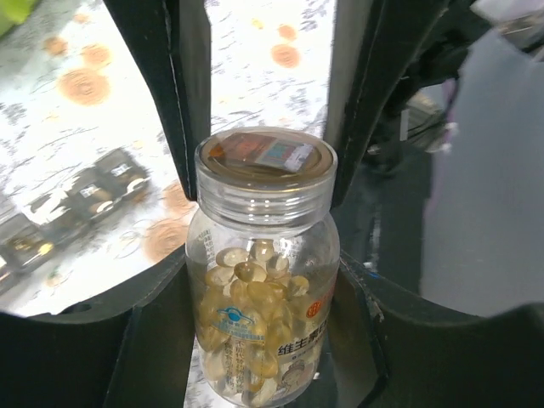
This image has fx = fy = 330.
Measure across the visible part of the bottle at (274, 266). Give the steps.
Real size ≈ 4.7 cm
Edges: (188, 266), (337, 266)
Size in the image = 337 - 188 = 149 px
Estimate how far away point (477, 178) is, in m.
0.405
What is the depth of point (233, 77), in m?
0.362
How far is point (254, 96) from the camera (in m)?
0.360
